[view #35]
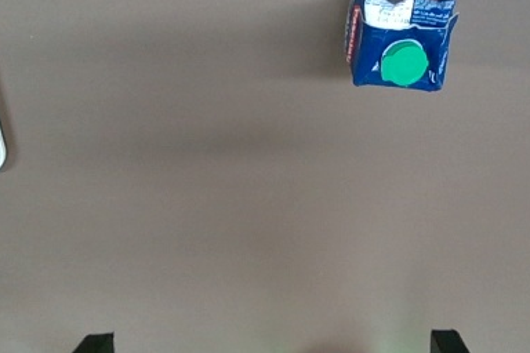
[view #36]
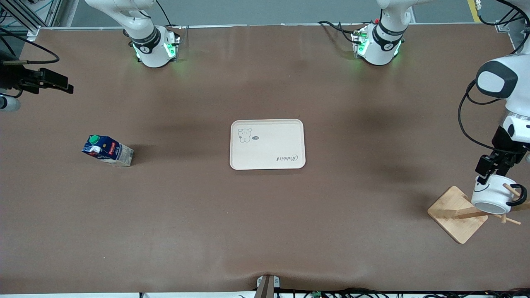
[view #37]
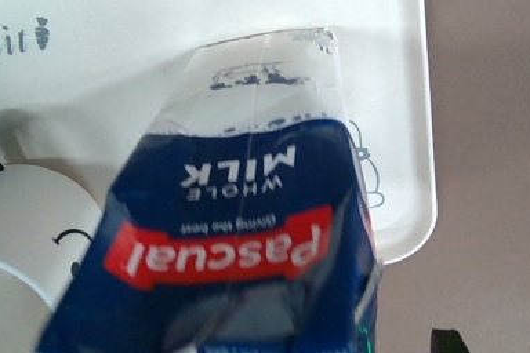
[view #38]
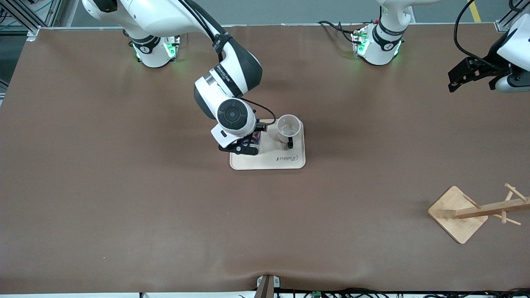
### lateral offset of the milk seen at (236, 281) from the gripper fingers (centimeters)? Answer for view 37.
0.4 cm to the left

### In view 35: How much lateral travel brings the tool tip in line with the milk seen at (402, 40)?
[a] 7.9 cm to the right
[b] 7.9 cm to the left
a

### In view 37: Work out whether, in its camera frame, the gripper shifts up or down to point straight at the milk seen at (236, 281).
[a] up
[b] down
a

